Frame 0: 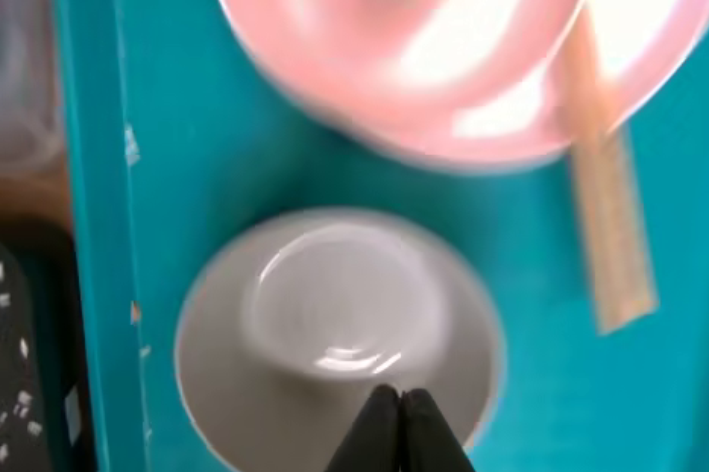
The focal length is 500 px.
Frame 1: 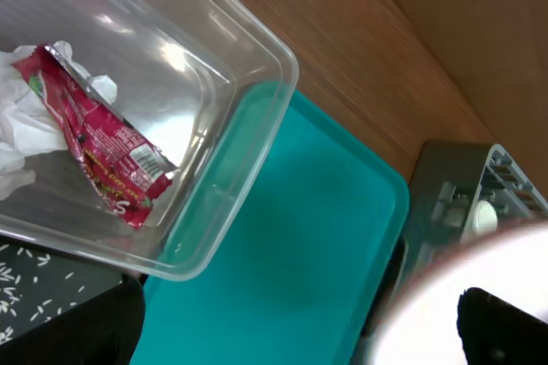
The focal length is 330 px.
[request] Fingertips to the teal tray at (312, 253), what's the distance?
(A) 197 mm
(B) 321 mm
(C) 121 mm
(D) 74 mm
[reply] (B)
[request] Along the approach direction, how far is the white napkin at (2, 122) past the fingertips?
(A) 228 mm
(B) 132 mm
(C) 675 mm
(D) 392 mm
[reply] (B)
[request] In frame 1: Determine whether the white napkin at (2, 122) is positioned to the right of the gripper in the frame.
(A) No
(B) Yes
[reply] (A)
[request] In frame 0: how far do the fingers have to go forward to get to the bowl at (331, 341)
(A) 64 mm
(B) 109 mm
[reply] (B)
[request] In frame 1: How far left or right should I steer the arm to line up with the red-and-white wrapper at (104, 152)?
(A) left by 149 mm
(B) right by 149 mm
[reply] (A)
